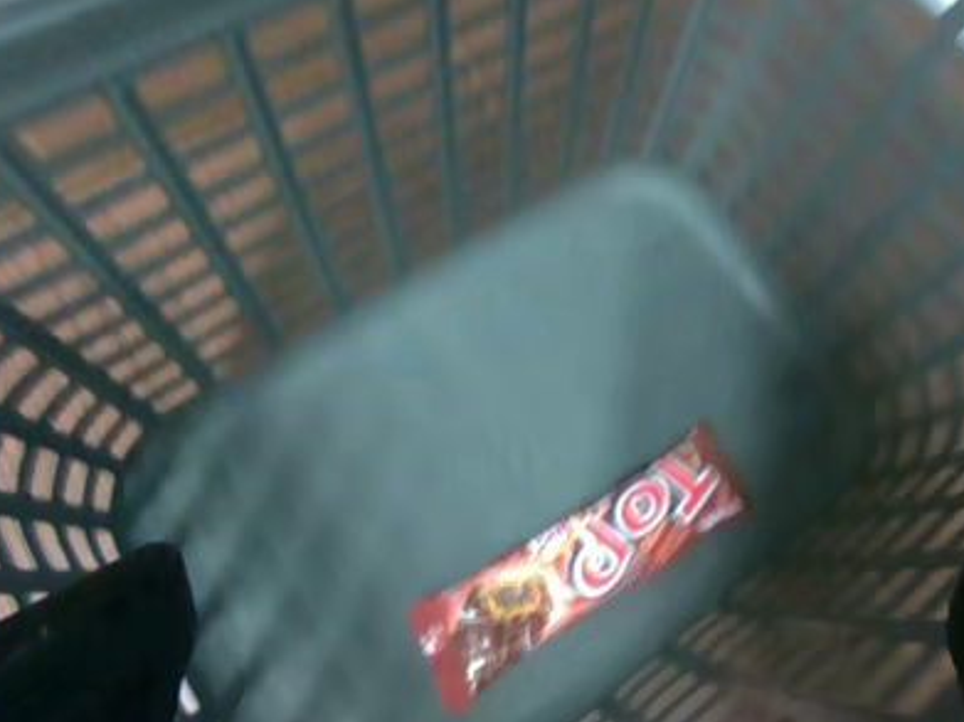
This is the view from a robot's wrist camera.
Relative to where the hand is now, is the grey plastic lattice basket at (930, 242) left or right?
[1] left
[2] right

[2] right

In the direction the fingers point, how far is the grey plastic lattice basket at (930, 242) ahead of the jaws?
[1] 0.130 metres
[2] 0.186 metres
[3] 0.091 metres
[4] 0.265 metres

[4] 0.265 metres

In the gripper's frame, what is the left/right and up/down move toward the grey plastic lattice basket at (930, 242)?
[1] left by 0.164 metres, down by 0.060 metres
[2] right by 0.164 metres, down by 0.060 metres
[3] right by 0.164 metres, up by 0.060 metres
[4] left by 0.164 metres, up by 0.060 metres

[2] right by 0.164 metres, down by 0.060 metres

